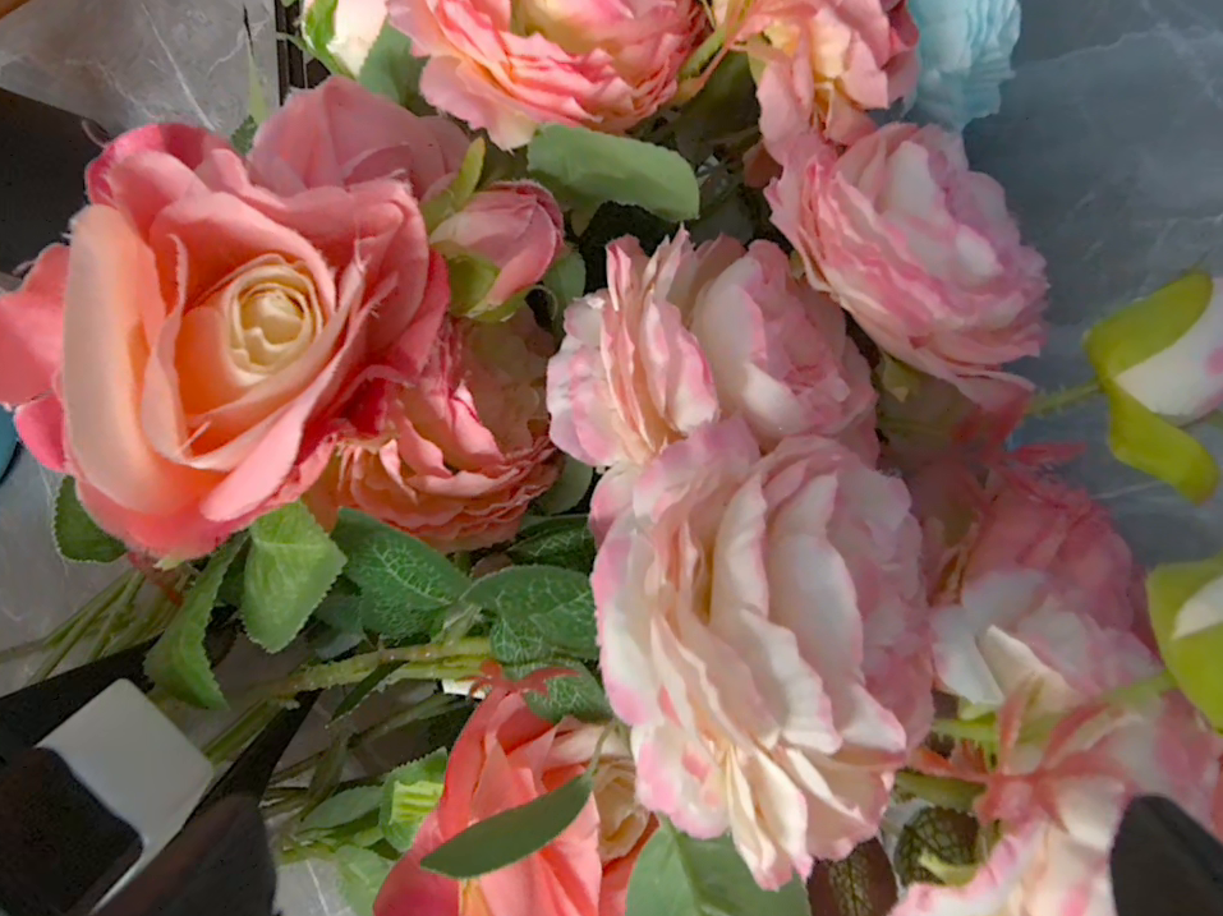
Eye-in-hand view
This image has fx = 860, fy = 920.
Query: Is the pink rose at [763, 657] narrow enough for the fingers, given they open to 2.7 centimeters?
Result: no
Query: To get to the pink rose, what vertical direction in the photo does the pink bloom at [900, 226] need to move in?
Result: down
Query: To be horizontally centred in the wrist-camera photo, does the pink bloom need to move right or left?
Result: left
